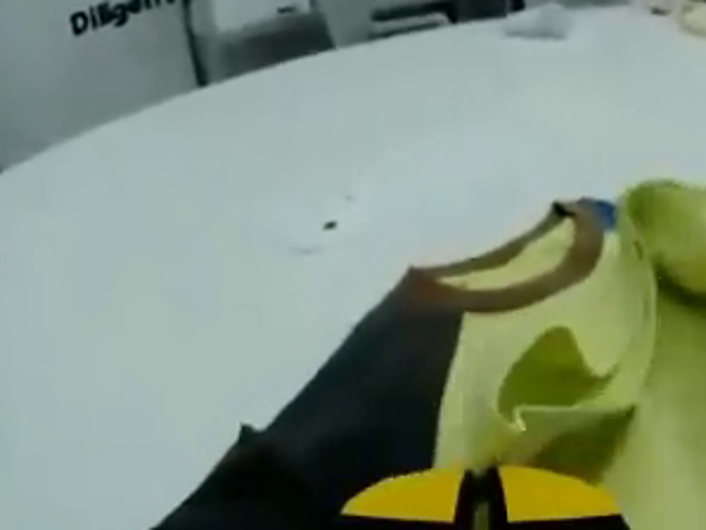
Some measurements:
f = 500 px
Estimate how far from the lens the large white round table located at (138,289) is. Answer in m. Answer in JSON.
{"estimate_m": 0.347}
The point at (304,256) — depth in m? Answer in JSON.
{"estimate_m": 0.343}
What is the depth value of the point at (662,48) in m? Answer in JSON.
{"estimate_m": 0.703}
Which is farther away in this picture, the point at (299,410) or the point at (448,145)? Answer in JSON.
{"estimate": "point at (448,145)"}
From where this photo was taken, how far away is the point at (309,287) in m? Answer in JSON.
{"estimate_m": 0.315}
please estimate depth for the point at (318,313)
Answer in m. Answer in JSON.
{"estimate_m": 0.294}
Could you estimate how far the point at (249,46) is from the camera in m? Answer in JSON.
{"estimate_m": 2.041}
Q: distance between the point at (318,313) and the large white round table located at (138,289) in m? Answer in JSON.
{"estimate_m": 0.149}
